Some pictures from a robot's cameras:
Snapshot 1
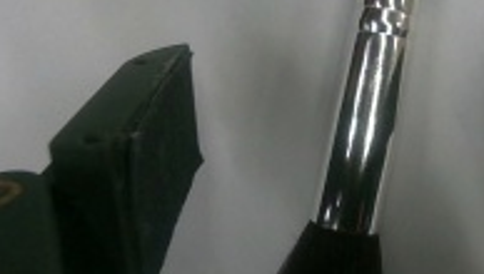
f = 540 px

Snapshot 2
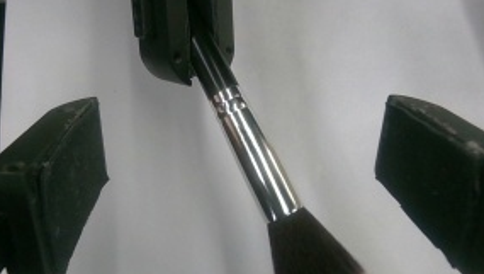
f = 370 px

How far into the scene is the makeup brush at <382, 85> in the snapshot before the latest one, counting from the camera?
Around 10.0 cm.
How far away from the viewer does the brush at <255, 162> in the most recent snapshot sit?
Somewhere near 12.1 cm.
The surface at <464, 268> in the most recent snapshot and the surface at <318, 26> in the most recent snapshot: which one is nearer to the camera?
Should be the surface at <464, 268> in the most recent snapshot.
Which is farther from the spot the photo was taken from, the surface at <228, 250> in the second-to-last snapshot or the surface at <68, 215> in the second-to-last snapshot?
I'd go with the surface at <228, 250> in the second-to-last snapshot.
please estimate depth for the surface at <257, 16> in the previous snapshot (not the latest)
That's 11.5 cm.
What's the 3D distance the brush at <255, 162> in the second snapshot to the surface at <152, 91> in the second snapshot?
The distance is about 10.5 cm.
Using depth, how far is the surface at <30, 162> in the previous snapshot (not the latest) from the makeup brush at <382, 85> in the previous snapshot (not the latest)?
Approximately 7.9 cm.
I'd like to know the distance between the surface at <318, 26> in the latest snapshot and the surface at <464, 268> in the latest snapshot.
Estimated: 16.1 cm.
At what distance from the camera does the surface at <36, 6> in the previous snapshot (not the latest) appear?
The camera is 12.5 cm from the surface at <36, 6> in the previous snapshot (not the latest).
